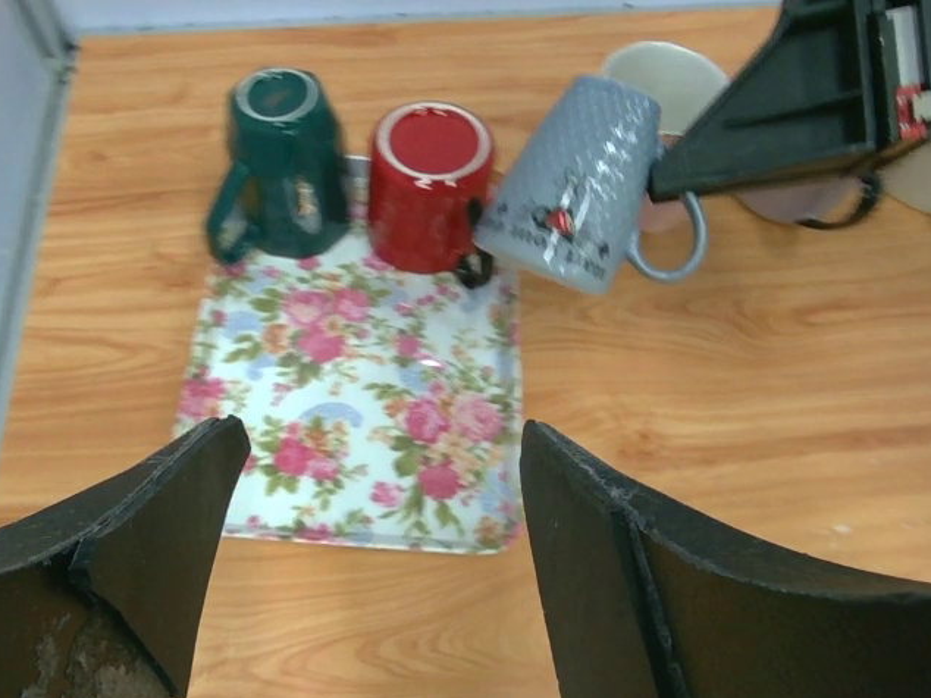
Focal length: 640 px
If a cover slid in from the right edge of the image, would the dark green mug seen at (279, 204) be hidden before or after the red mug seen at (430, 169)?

After

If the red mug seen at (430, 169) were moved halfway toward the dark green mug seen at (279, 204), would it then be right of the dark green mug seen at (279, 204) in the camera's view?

Yes

